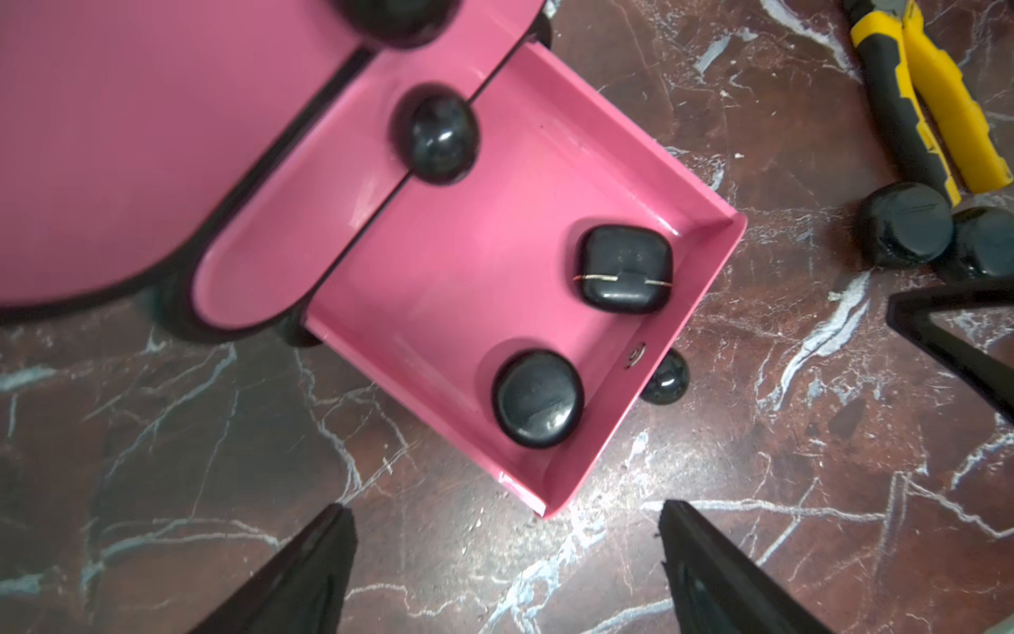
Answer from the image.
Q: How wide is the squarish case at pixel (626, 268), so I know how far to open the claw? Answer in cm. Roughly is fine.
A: 5 cm
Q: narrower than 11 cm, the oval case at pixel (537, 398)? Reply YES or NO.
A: YES
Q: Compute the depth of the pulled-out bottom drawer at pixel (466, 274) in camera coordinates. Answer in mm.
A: 201 mm
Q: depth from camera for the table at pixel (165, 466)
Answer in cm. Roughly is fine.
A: 20 cm
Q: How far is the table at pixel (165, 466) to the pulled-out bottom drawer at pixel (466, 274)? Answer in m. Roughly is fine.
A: 0.19 m
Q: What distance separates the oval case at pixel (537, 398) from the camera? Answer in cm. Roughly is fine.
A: 18 cm
